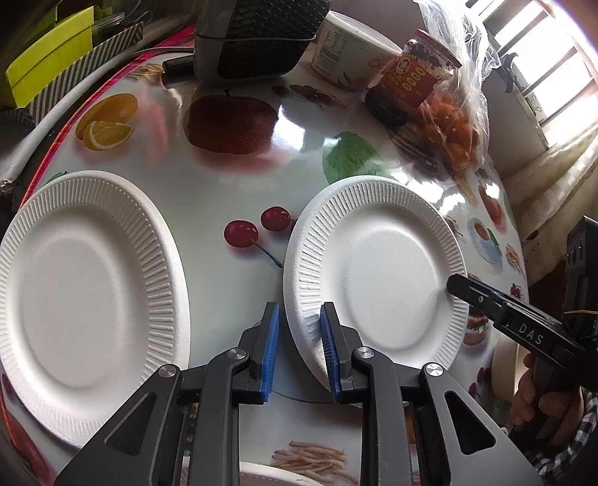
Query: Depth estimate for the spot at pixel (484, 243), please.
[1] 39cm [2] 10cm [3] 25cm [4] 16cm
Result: 3
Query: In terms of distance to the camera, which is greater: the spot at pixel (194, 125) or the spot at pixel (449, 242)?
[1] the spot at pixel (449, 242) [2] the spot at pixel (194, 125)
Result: 1
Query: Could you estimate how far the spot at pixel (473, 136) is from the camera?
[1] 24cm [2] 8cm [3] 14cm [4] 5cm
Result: 1
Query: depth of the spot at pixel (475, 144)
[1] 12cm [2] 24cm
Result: 2
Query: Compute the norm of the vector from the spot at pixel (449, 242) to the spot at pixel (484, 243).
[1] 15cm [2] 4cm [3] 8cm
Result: 1
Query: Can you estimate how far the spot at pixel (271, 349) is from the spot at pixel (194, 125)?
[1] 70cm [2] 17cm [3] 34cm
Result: 2
